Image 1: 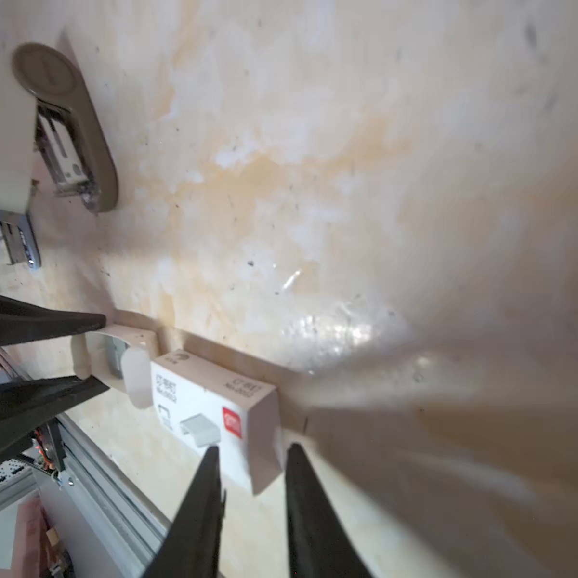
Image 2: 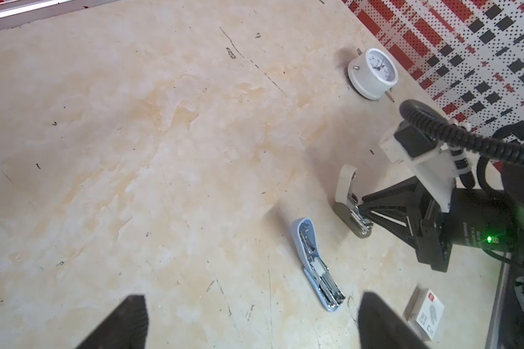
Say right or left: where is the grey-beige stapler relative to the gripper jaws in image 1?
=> left
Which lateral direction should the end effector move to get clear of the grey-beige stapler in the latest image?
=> left
